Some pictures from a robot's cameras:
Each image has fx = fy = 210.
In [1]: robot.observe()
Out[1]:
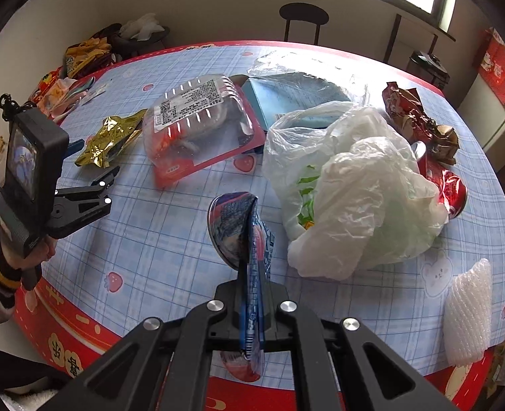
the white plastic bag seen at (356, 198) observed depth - 4.7 in
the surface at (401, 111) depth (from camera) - 8.4 in
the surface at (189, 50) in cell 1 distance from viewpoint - 16.4 in
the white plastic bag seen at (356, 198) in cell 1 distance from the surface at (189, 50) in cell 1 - 22.0 in
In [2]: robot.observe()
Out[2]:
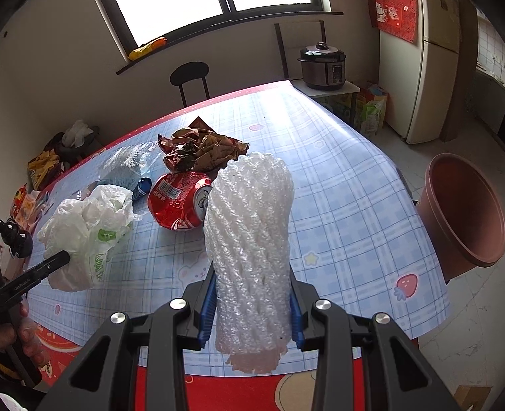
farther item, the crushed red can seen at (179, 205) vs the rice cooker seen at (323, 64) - the rice cooker
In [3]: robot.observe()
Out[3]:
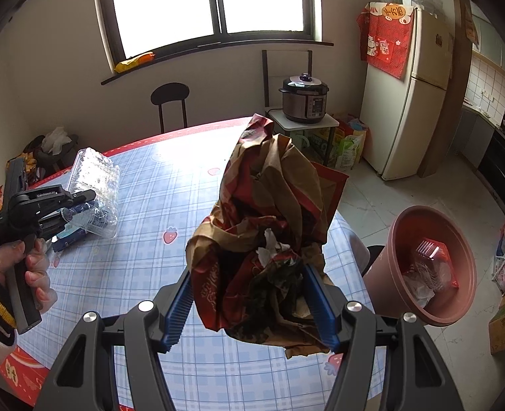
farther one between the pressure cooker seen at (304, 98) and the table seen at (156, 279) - the pressure cooker
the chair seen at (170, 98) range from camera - 39.3 in
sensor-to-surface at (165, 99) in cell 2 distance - 46.7 in
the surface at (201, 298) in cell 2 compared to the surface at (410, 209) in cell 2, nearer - the surface at (201, 298) in cell 2
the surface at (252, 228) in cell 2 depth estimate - 4.0 in
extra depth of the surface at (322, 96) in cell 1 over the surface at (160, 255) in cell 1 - 1.7 in
